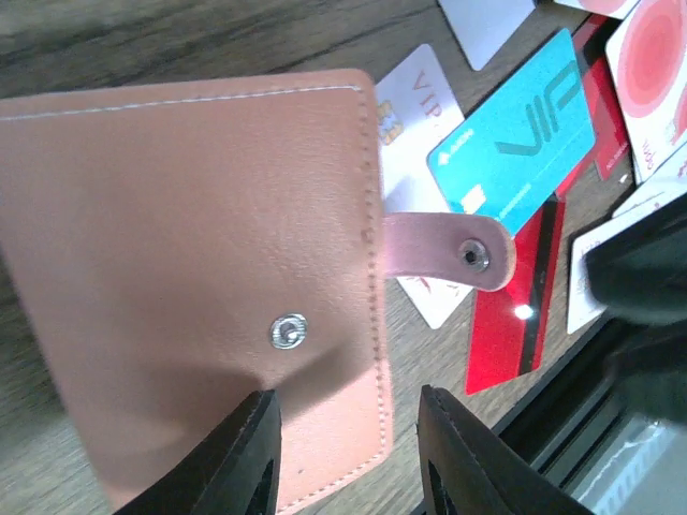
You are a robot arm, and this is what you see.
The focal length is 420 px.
Query: Say the depth of the teal card @ (x=515, y=134).
Result: About 0.159 m from the camera.
Query: Find the distance between point (x=230, y=93) and the camera.
Result: The camera is 0.075 m from point (x=230, y=93).
Query: What is the direct line distance between the card holder @ (x=183, y=236) and the teal card @ (x=515, y=134)?
Result: Around 0.132 m.
